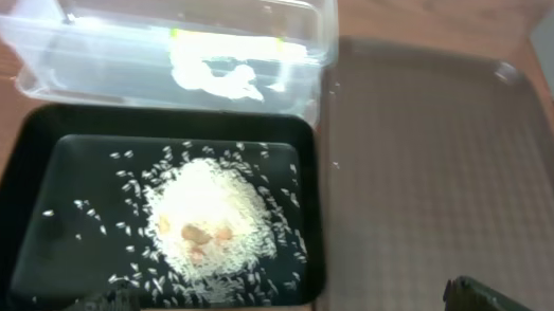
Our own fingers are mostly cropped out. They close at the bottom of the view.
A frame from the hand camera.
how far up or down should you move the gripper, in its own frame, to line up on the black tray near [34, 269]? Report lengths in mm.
down by 126 mm

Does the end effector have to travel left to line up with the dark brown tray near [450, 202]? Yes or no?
no

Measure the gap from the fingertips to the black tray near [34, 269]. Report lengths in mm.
293 mm

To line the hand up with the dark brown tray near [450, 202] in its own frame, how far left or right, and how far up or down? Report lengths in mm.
right by 177 mm, down by 121 mm

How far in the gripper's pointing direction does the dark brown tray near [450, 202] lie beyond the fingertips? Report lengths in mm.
255 mm

